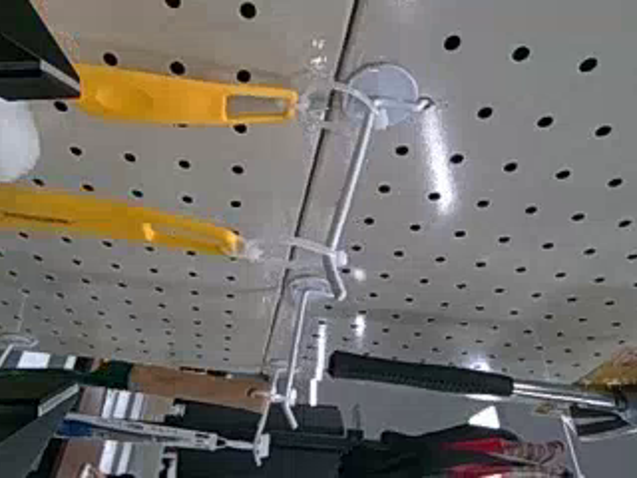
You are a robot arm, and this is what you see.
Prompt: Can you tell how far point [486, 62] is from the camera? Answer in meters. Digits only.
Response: 0.188

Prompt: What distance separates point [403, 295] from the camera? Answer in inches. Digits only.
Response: 14.3

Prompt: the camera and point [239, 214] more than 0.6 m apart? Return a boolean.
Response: false

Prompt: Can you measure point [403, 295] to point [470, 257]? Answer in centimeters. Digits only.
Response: 7.0

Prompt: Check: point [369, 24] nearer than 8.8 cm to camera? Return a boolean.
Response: false

